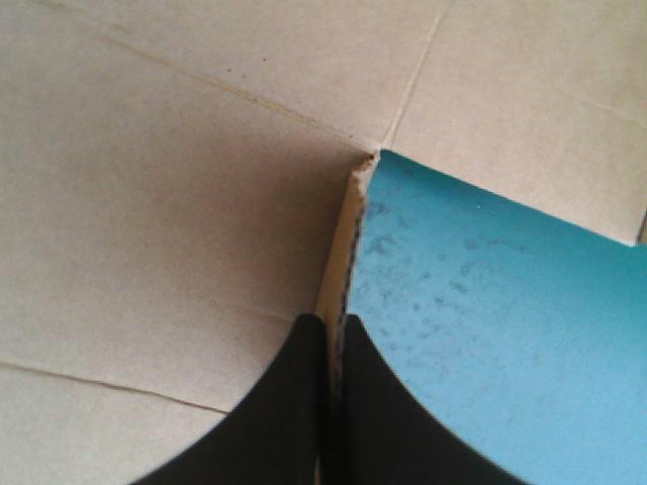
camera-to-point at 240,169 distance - 7 inches.
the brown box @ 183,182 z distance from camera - 7 inches.
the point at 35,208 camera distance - 6 inches.
